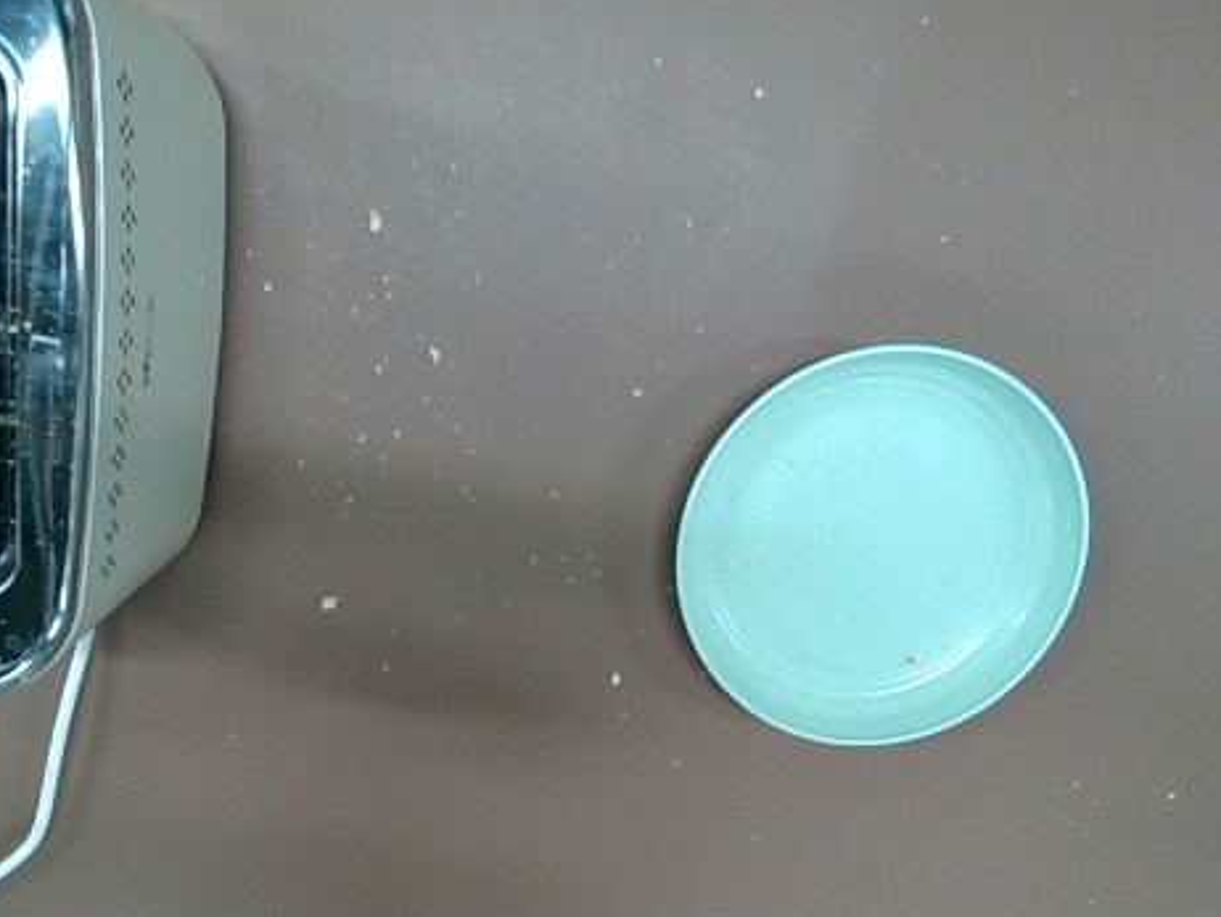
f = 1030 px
If I poke the blue plate at (884, 545) on its right side, will it slide toward the centre of the photo? -> Yes
To turn away from the toaster, should the wrist camera pan left or right? -> Right
